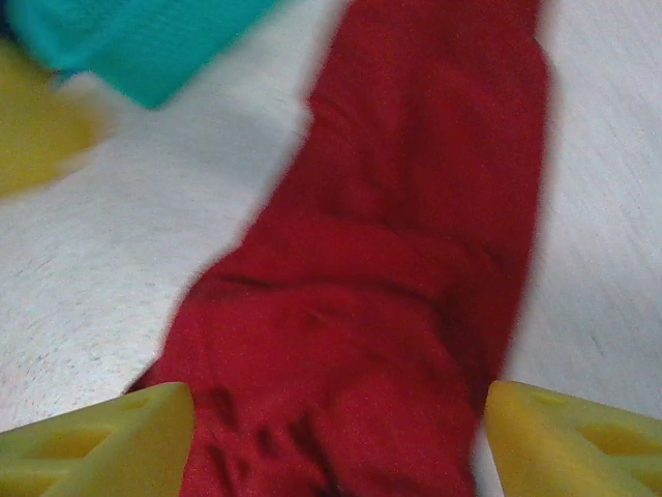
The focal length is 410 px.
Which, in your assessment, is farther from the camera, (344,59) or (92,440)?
(344,59)

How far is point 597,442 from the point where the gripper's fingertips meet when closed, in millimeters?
51

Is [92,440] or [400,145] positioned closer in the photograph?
[92,440]

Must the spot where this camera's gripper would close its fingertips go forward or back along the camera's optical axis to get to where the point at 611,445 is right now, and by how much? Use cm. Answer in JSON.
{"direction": "back", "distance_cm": 2.2}

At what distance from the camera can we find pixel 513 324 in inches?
9.63

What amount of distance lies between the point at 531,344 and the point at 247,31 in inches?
18.09

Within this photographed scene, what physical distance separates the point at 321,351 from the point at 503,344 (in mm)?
110

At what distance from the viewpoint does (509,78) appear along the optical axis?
31.9cm

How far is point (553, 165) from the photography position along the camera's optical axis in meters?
0.287

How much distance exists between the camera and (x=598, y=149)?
28.1 cm

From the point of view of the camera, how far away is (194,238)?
365 millimetres

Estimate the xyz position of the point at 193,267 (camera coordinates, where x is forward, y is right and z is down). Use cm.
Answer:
(35.1, -12.0, 1.3)

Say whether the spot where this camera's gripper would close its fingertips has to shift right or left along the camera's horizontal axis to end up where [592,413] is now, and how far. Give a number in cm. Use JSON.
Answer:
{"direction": "right", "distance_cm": 4.6}

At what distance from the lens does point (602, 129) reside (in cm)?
28.7

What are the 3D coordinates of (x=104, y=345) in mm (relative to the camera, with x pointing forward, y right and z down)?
(345, -195, 79)

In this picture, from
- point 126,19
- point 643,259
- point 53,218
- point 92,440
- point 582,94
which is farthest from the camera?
point 53,218

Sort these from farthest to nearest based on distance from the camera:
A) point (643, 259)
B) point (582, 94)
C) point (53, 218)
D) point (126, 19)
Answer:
point (53, 218)
point (126, 19)
point (582, 94)
point (643, 259)

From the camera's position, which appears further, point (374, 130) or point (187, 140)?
point (187, 140)

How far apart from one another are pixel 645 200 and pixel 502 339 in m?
0.132

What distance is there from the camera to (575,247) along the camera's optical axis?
25.7 cm

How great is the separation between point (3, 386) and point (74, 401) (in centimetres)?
9.1

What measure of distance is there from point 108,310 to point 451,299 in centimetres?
29.7

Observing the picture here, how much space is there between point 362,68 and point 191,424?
351 millimetres

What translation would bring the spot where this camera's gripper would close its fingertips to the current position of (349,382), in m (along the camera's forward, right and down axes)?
(0.149, 0.008, 0.043)

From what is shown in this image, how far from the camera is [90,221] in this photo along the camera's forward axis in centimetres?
42.4

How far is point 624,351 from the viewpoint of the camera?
0.737 feet

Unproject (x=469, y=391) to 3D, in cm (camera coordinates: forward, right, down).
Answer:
(22.7, 7.7, 7.8)
